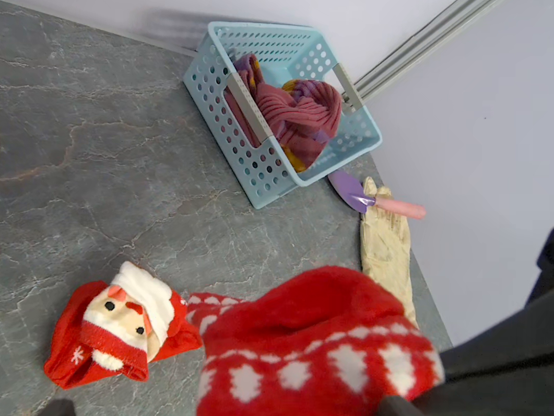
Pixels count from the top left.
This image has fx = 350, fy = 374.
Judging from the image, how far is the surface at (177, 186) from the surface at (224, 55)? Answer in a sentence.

That's roughly 5.8 in.

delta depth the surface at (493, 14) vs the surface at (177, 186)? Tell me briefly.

by 12.6 in

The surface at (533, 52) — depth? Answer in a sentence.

It's 26.5 in away.

